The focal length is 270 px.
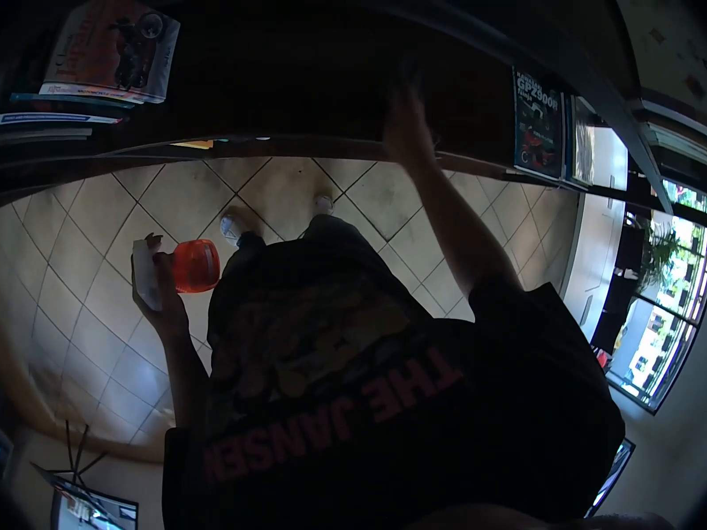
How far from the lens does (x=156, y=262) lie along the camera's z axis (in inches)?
10.73

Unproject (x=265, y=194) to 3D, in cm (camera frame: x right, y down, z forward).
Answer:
(-47.8, -38.3, 138.3)

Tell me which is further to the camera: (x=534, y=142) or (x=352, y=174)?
(x=352, y=174)

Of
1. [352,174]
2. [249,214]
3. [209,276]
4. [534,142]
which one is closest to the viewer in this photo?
[209,276]

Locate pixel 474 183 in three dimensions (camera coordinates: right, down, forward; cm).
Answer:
(90.5, -61.3, 182.8)

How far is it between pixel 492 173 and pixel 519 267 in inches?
65.30

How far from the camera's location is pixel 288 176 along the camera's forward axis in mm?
1363

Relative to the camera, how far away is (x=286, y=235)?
144.9 cm

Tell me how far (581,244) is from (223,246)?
7.058 ft

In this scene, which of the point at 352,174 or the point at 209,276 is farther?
the point at 352,174

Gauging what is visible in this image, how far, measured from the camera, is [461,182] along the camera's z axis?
1.807 m

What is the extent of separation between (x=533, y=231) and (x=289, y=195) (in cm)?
232.7

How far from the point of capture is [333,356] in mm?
242

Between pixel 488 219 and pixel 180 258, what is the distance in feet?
7.215

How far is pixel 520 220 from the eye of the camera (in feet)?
7.064

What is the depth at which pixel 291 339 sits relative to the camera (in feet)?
0.883

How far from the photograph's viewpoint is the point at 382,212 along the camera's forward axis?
5.313ft

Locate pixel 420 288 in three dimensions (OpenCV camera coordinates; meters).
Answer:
(0.488, 0.173, 1.951)

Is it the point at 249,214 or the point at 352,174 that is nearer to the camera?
the point at 249,214

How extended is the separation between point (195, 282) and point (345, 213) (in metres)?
1.200

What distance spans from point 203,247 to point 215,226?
0.982 m

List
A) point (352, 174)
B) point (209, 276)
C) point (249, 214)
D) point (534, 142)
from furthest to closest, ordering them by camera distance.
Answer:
point (352, 174)
point (249, 214)
point (534, 142)
point (209, 276)

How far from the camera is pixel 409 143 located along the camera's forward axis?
41.8cm
